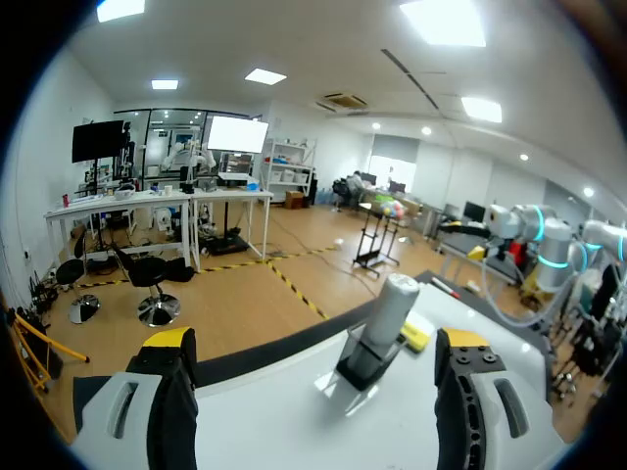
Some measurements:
(1) I'm checking: the spot at (262, 333) further than 2.4 m from the camera? Reply YES or NO.
Solution: NO
(2) Estimate how far from the lens the spot at (436, 115) is. Reply in plain English.
Solution: The spot at (436, 115) appears at a camera distance of 2.88 m.
(3) distance the spot at (196, 141) and the spot at (262, 333)
Reply in plain English.
Solution: distance from the spot at (196, 141) to the spot at (262, 333) is roughly 2.41 m
(4) I'm trying to tell which is farther from the camera, the spot at (297, 247) or the spot at (197, 318). Reply in plain English.
Solution: Out of the spot at (297, 247) and the spot at (197, 318), the one further from the camera is the spot at (297, 247).
(5) Need depth of the spot at (378, 77) from the camera. Reply in plain English.
Solution: The spot at (378, 77) has a depth from the camera of 2.21 m.
(6) What is the direct line distance between the spot at (300, 265) and the spot at (297, 247)? Reply in plain English.
Solution: distance from the spot at (300, 265) to the spot at (297, 247) is roughly 0.50 m
(7) How far would I have to move to get from the spot at (436, 115) to the spot at (197, 318) in a straight line? Reply in plain English.
Solution: Going straight from the spot at (436, 115) to the spot at (197, 318) covers 4.56 m.
